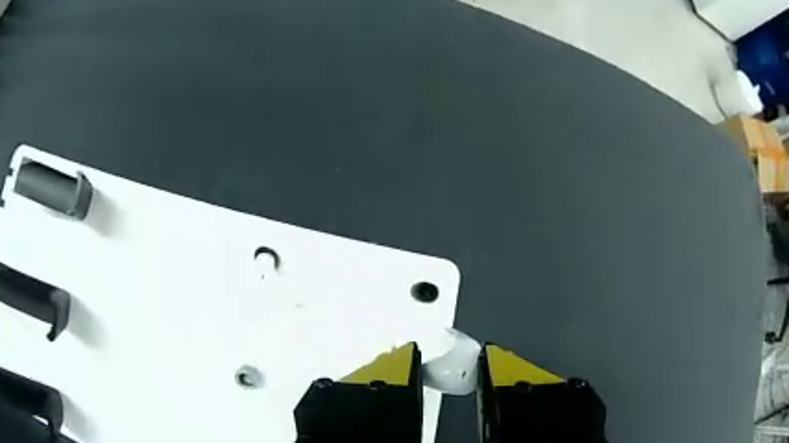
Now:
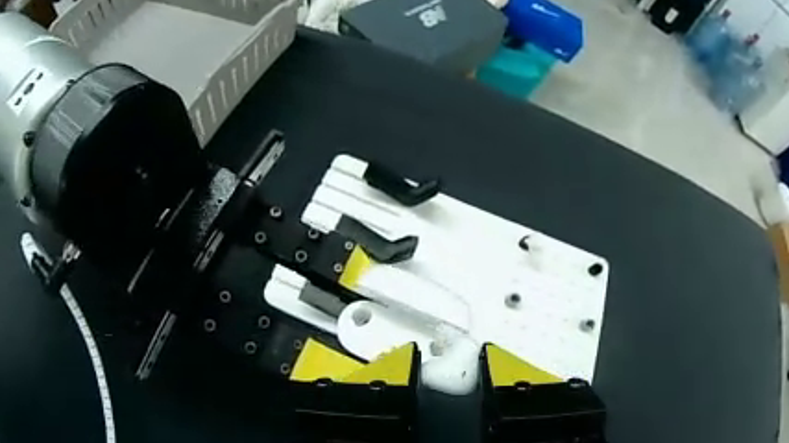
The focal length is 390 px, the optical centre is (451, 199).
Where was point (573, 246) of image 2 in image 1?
[384, 239]
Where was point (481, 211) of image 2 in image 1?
[187, 202]
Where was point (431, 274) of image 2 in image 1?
[119, 335]
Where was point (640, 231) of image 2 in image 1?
[536, 184]
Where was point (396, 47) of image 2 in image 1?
out of view
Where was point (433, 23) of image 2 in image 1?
out of view
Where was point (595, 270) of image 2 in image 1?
[426, 291]
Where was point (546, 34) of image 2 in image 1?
out of view
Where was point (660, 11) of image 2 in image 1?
out of view
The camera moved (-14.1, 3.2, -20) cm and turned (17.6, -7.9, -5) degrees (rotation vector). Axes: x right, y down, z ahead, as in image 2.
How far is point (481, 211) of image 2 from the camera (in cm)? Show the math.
Same point in image 1: (187, 202)
Lens distortion: too large to triangulate
Estimated depth: about 37.6 cm
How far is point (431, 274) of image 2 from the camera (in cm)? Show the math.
Same point in image 1: (119, 335)
Lens distortion: too large to triangulate
Estimated depth: about 33.3 cm
